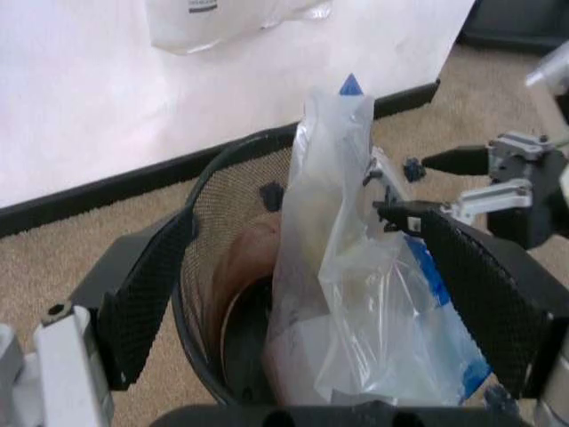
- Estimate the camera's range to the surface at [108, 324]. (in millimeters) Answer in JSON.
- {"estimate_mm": 72}
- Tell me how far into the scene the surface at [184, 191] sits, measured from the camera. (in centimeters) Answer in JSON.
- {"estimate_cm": 58.7}
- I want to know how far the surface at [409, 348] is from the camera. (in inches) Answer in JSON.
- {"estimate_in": 8.7}
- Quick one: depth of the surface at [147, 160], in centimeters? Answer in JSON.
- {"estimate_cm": 53.5}
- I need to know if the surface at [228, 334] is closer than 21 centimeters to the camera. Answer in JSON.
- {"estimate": false}
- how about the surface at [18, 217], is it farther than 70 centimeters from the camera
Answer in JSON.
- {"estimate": false}
